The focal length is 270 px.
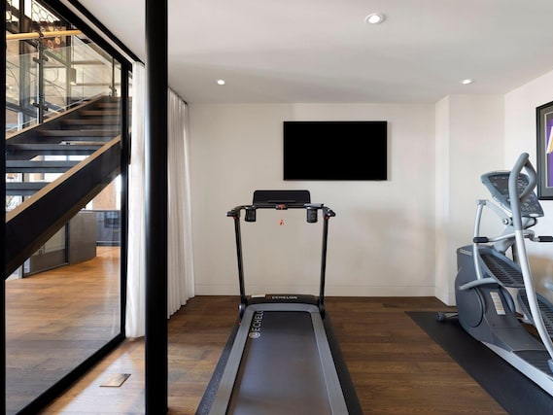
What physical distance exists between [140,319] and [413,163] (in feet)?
12.3

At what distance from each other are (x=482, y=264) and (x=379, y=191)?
1526mm

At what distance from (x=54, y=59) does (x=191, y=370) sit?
258cm

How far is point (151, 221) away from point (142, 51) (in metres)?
1.81

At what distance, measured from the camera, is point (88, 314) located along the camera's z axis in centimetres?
246

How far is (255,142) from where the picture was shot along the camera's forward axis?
3815 mm

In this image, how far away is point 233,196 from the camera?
12.6 feet

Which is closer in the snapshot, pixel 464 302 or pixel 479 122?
pixel 464 302

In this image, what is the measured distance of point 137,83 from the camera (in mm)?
2659

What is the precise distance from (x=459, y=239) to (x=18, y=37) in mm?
4481

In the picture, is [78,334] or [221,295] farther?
[221,295]

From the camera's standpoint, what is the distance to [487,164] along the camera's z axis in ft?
11.1

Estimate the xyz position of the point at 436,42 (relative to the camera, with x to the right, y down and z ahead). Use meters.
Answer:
(1.36, -1.40, 2.27)

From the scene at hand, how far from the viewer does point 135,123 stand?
8.62 feet

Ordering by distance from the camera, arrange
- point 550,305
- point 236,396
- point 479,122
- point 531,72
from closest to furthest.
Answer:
point 236,396, point 550,305, point 531,72, point 479,122

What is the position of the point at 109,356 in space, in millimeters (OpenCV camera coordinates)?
(-1436, 1284, 2435)

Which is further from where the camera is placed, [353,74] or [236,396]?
[353,74]

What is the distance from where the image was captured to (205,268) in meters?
3.87

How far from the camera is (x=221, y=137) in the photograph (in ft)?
12.6

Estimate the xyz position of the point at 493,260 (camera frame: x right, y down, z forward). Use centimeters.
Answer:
(210, 52, 257)

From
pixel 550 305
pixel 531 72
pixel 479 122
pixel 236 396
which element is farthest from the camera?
pixel 479 122

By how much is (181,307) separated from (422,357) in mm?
2673

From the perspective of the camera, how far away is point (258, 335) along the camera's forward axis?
234 cm
